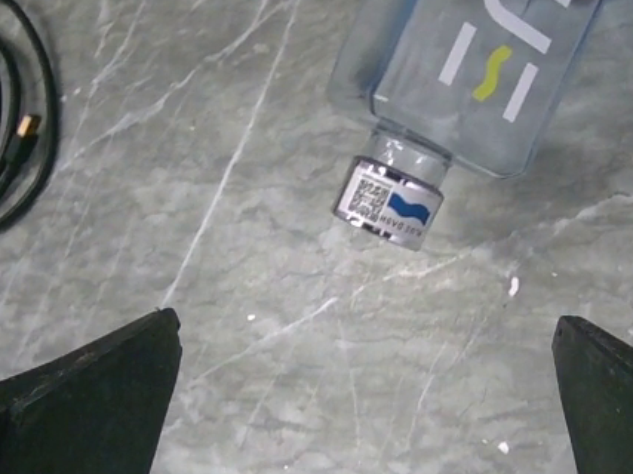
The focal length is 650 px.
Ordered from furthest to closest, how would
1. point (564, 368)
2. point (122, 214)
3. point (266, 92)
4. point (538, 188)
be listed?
point (122, 214) → point (266, 92) → point (538, 188) → point (564, 368)

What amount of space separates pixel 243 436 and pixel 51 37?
26.1 cm

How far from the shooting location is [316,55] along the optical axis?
32.1cm

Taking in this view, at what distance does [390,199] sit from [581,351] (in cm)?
9.6

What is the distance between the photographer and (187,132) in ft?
1.151

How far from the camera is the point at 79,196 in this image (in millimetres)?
380

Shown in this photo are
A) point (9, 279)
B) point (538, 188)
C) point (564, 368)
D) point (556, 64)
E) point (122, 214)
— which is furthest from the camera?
point (9, 279)

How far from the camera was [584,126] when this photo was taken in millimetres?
260

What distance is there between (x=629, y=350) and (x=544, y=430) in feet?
0.543

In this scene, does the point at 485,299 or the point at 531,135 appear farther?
the point at 485,299

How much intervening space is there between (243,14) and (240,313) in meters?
0.155

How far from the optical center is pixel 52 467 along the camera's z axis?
0.322ft

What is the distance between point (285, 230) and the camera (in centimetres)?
31.9

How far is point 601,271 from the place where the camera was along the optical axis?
252mm

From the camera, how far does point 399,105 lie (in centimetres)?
18.8

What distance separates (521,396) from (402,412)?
0.053 m

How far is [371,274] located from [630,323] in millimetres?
114

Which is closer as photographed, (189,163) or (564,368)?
(564,368)

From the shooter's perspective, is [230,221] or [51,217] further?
[51,217]

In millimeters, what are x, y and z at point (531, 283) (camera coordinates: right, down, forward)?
(91, 20, 264)

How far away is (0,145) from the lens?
1.320 ft

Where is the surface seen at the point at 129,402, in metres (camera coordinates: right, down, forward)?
(-0.035, 0.031, 0.125)

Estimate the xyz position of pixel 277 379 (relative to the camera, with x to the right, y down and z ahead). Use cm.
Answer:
(-1.8, 6.9, 31.3)
